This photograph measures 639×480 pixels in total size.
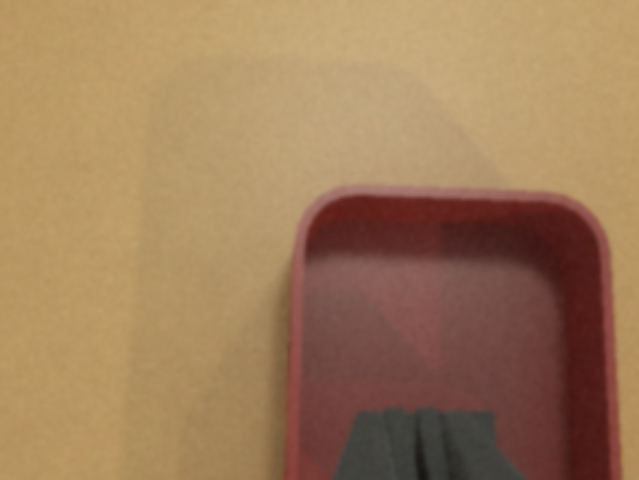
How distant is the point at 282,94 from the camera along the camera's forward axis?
359mm

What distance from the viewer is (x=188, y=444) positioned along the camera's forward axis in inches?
13.26

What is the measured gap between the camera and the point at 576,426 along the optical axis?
33.2 centimetres

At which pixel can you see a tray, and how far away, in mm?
(456,341), 344 mm

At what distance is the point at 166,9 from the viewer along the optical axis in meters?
0.362

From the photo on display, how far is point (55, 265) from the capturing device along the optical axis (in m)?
0.345

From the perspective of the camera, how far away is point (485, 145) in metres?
0.359

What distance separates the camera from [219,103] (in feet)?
1.171
